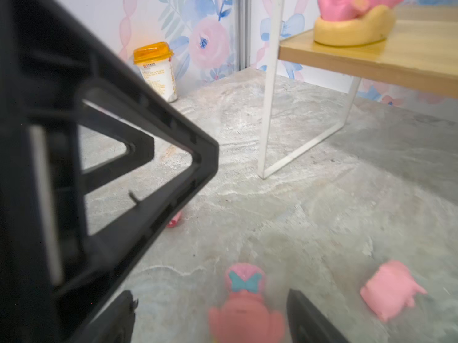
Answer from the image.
Give the sideways, vertical and forward/back distances from the fingertips to the toy at pixel (246, 328).
[A] right 0.9 inches; down 2.7 inches; forward 1.1 inches
[B] left 0.9 inches; down 2.7 inches; forward 1.1 inches
[C] left 0.9 inches; up 2.7 inches; forward 1.1 inches
[D] right 0.9 inches; up 2.7 inches; forward 1.1 inches
Answer: [A]
